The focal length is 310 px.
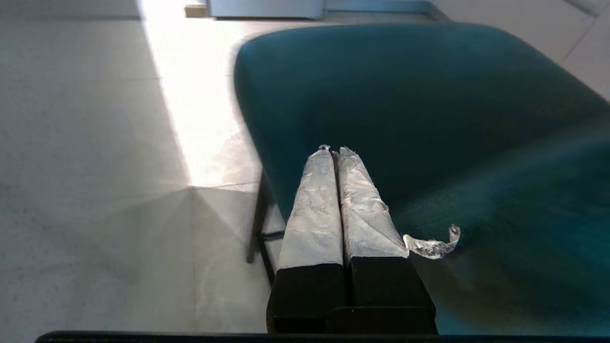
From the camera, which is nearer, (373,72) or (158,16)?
(373,72)

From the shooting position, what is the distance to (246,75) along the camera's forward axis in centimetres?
31.2

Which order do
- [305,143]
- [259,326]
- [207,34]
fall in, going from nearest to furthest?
[305,143]
[259,326]
[207,34]

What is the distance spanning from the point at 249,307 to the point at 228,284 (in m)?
0.076

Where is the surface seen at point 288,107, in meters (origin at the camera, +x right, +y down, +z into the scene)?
(-0.018, -0.063, 0.288)

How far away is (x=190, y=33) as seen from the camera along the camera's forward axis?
1520mm

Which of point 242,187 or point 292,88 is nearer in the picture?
point 292,88

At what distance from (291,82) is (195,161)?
774 millimetres

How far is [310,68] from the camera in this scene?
0.320 m

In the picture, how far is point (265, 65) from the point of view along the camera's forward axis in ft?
1.044

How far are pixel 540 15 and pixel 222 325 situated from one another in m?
1.629

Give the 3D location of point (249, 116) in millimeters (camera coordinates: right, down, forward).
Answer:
(-55, -57, 297)

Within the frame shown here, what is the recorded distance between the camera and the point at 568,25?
117.5 cm

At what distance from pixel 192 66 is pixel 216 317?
106.4 cm

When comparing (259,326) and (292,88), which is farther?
(259,326)

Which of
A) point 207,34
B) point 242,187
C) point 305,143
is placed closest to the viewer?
point 305,143

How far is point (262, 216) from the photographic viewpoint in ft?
1.914

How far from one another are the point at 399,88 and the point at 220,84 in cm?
111.0

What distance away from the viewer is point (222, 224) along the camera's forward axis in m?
0.862

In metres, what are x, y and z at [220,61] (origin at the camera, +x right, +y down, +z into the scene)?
(-0.393, -0.520, 1.399)

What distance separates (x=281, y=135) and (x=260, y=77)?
77mm

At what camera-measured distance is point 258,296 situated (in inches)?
29.42

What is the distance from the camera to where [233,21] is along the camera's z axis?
1.643 metres
